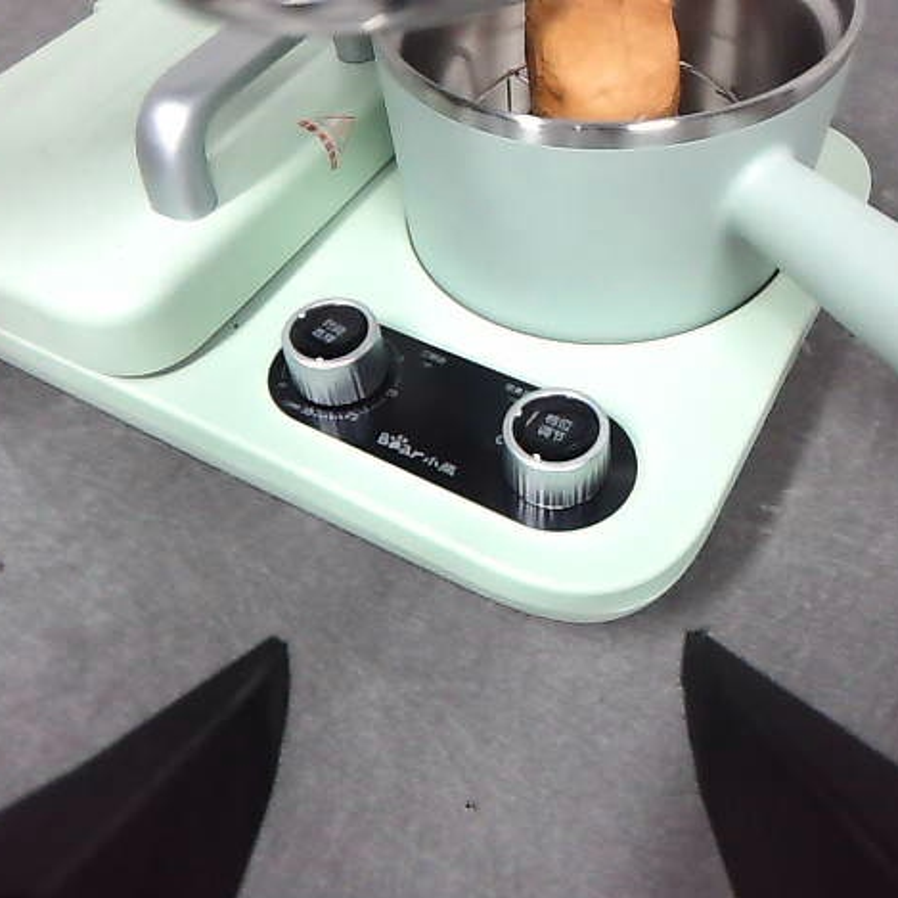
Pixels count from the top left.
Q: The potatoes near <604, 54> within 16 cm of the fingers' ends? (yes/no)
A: No
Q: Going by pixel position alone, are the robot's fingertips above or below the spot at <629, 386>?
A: Below
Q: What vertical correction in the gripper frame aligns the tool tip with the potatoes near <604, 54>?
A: 9.2 cm up
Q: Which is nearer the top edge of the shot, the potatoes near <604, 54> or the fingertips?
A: The potatoes near <604, 54>
